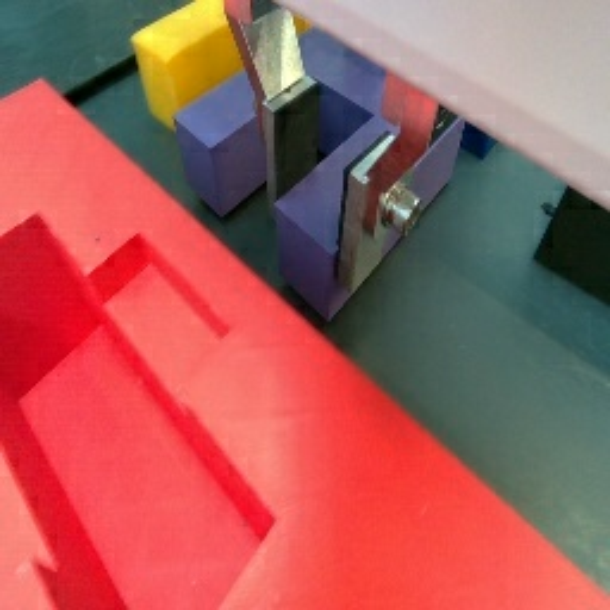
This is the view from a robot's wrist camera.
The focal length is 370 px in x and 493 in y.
The distance between the lens and pixel x=144, y=60 is 8.6 inches.
Comparing pixel x=101, y=36 and pixel x=503, y=523, the smaller distance from the camera belongs to pixel x=503, y=523.
Measured from the camera, the closer of pixel x=34, y=568 and pixel x=20, y=82 is pixel x=34, y=568.
The camera sees pixel x=453, y=592 at a depth of 2.5 inches.
The distance separating pixel x=108, y=589 and pixel x=101, y=36 is roughly 10.5 inches.
